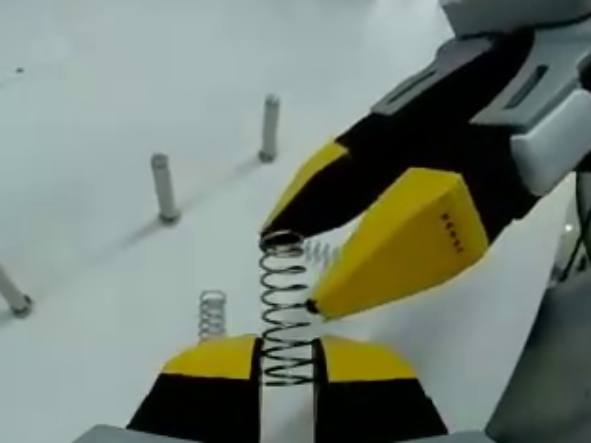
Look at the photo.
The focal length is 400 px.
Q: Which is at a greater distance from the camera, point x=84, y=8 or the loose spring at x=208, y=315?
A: The farther one is point x=84, y=8.
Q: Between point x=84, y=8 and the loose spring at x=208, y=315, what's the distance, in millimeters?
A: About 584 mm, straight-line.
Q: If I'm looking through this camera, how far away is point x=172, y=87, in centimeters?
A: Around 39 cm.
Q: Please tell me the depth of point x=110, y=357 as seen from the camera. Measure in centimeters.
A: 21 cm.
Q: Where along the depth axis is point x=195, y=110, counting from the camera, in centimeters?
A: 37 cm.
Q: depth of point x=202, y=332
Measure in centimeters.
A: Maybe 23 cm.
